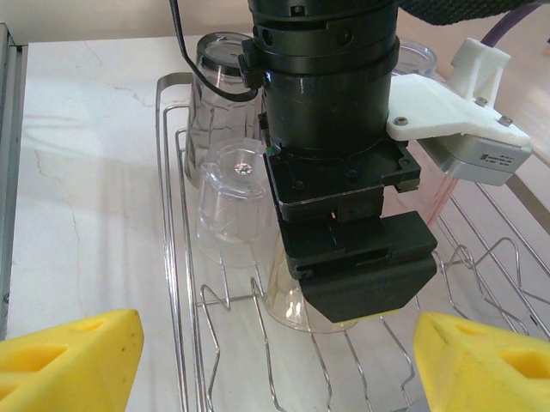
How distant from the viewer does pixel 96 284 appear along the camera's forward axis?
305mm

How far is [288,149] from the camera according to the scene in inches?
6.23

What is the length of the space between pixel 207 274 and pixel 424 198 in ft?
0.712

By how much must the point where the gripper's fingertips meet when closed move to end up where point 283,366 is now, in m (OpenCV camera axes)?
(0.007, 0.101, 0.188)

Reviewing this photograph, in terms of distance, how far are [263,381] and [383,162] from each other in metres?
0.211

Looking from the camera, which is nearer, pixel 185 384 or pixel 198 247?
pixel 185 384

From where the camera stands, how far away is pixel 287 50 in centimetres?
12.6

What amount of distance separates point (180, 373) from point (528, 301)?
13.66 inches

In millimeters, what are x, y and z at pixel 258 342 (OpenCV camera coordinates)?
(-13, 119, 292)

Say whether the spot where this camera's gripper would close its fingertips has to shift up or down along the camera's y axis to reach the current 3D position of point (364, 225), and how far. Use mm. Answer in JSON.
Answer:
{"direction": "up", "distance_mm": 25}

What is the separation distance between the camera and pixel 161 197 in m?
0.373

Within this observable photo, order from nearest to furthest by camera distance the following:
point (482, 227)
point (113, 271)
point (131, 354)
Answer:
point (131, 354) < point (113, 271) < point (482, 227)

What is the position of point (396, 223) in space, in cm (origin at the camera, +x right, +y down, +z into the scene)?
(5.7, 0.8, 15.6)

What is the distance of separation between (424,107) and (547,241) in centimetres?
36.7

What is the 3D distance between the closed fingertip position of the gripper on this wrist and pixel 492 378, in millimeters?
51

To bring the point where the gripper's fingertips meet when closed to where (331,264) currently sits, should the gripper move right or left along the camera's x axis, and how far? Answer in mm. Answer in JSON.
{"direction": "right", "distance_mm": 24}

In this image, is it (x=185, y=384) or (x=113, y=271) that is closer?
(x=185, y=384)

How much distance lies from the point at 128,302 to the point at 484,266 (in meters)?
0.372

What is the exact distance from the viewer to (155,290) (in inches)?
12.15

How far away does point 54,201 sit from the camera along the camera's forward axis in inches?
13.97

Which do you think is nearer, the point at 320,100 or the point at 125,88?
the point at 320,100

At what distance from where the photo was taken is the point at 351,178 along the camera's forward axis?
144mm

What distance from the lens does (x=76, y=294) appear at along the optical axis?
29.6 cm

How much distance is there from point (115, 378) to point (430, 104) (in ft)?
0.569

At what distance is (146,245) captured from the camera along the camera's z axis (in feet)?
1.105

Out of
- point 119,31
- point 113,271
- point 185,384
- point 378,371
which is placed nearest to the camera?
point 185,384

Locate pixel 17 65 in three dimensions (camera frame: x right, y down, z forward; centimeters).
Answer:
(-38.4, -21.1, 50.2)
